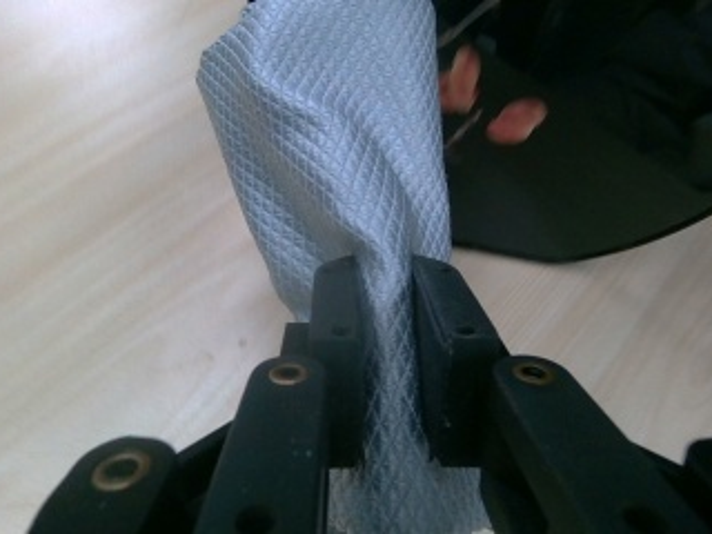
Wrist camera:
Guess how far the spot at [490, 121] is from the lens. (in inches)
7.0 inches
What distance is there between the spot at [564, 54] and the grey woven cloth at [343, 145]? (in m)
0.102 metres
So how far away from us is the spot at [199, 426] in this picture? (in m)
0.194 metres
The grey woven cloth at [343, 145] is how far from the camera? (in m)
0.094 metres
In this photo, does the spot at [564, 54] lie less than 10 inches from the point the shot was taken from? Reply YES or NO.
YES
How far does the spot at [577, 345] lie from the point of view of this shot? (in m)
0.231 metres
